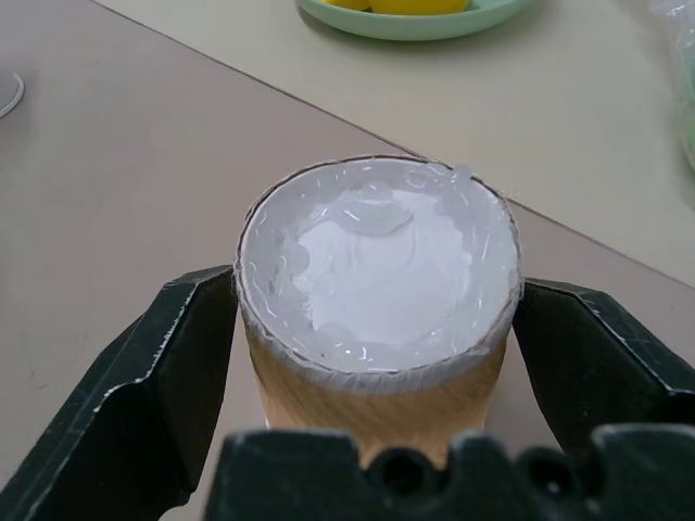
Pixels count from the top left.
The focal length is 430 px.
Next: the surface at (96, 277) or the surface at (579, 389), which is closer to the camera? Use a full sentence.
Between the surface at (579, 389) and the surface at (96, 277), the nearer to the camera turns out to be the surface at (579, 389).
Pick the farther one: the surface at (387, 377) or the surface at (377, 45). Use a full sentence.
Of the surface at (387, 377) and the surface at (377, 45), the more remote from the camera is the surface at (377, 45).
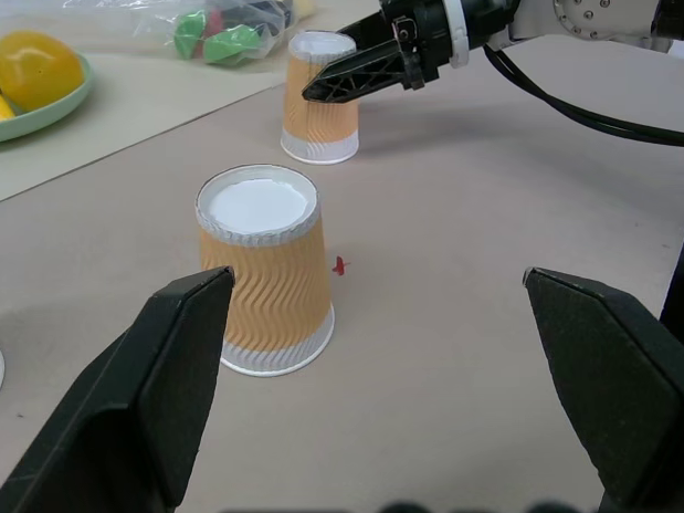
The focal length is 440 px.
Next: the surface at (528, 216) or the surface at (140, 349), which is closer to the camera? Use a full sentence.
Between the surface at (140, 349) and the surface at (528, 216), the nearer to the camera turns out to be the surface at (140, 349).
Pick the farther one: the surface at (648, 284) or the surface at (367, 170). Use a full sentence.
Of the surface at (648, 284) and the surface at (367, 170), the more remote from the camera is the surface at (367, 170).
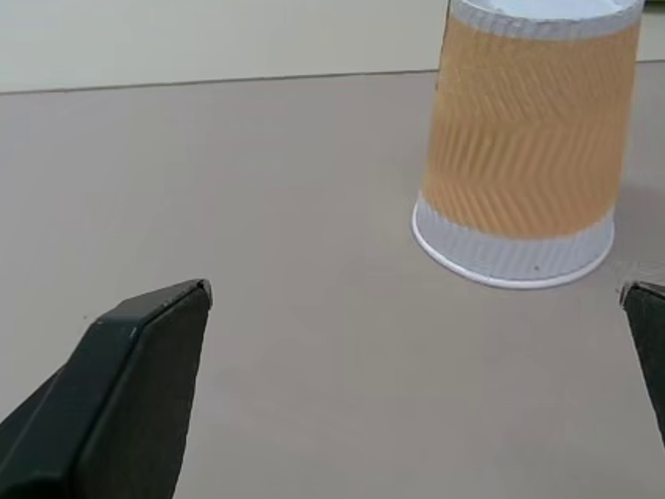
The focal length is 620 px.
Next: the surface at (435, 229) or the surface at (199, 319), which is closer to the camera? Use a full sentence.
Between the surface at (199, 319) and the surface at (435, 229), the nearer to the camera turns out to be the surface at (199, 319).
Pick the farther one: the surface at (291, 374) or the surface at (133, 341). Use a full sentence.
Of the surface at (291, 374) and the surface at (133, 341), the more remote from the camera is the surface at (291, 374).
